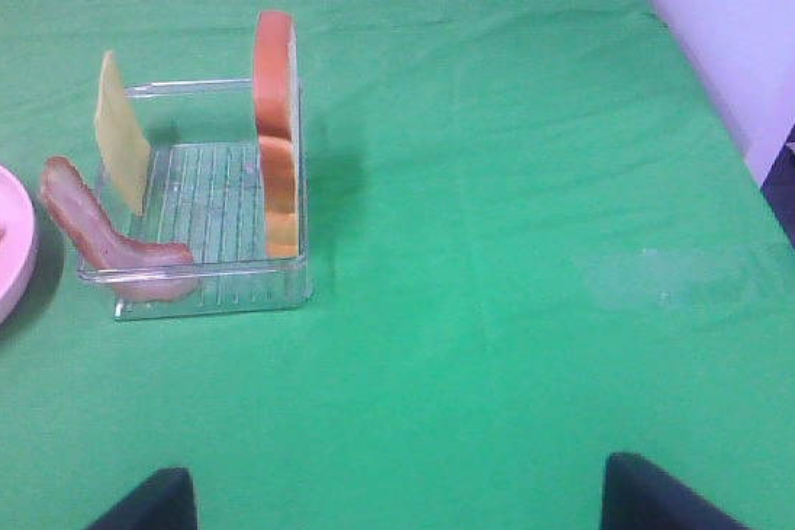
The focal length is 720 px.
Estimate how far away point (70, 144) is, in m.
0.563
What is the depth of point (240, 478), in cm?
38.7
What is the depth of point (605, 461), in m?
0.394
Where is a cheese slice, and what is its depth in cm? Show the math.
Pixel: (124, 145)
Endpoints: (100, 75), (143, 205)
Size in the image = √((143 - 100)² + (205 - 75)²) = 137 px
True size ≈ 9.0 cm
Distance = focal length × true size / size in the image = 720 × 9.0 / 137 = 47.3 cm
